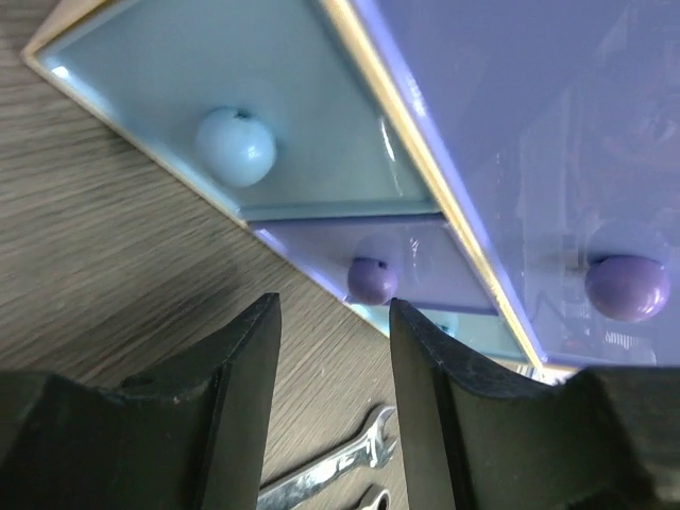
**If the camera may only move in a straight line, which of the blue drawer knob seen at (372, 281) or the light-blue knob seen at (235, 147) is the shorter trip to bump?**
the light-blue knob

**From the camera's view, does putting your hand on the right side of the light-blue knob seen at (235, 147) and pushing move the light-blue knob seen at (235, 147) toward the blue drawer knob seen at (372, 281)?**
no

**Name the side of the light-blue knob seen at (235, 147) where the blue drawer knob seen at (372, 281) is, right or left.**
right

